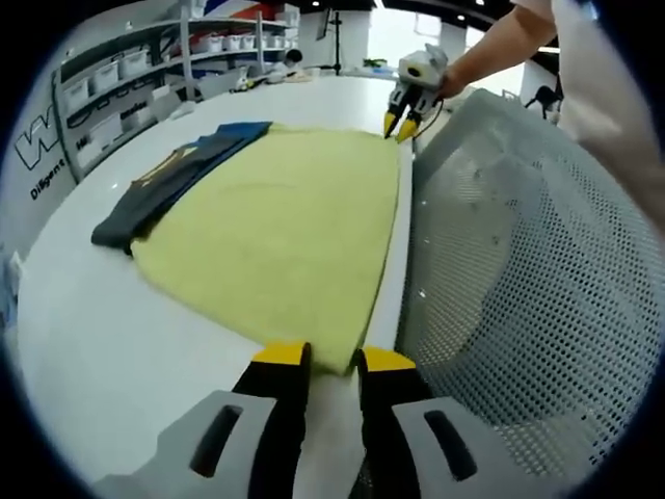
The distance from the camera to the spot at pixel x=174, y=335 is 11.8 centimetres.
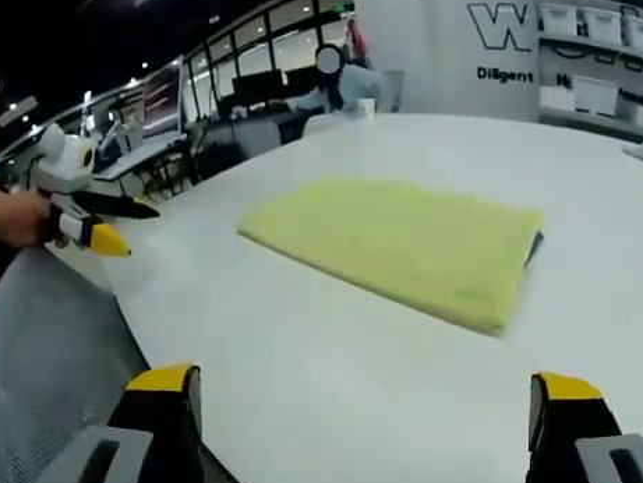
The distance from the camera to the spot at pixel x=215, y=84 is 537.1 centimetres.
